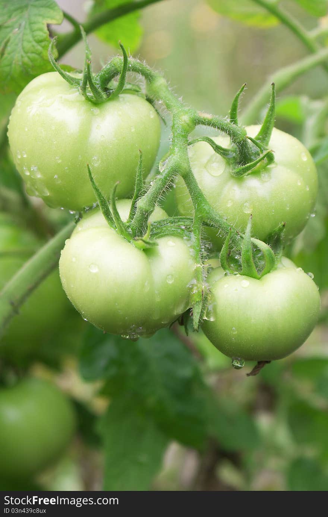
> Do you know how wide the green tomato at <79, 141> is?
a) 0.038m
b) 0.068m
b)
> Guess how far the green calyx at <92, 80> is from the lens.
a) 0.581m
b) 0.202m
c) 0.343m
c)
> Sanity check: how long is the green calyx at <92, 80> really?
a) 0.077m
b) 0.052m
b)
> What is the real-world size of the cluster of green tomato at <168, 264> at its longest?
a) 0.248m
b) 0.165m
b)
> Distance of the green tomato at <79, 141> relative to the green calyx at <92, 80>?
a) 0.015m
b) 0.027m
b)
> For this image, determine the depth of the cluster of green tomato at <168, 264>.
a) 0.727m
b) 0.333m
b)
